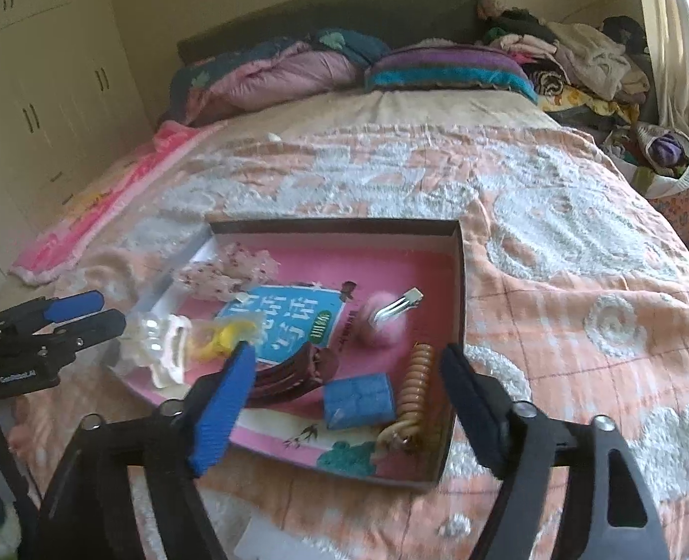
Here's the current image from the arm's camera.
From the viewpoint of this photo, the spot at pixel (510, 371) is 0.188 m away.
From the viewpoint of this photo, the spot at pixel (281, 34) is 1.465 m away.
From the viewpoint of this photo, the spot at pixel (226, 377) is 0.093 m away.
From the viewpoint of this photo, the spot at pixel (254, 115) is 1.047 m away.
From the viewpoint of this photo, the spot at pixel (506, 104) is 0.683 m away.
From the viewpoint of this photo, the spot at pixel (327, 149) is 0.552 m away.
In camera coordinates, the spot at pixel (431, 173) has a depth of 0.425 m.
The spot at pixel (506, 104) lies at a distance from the spot at pixel (431, 173) of about 0.549 m.
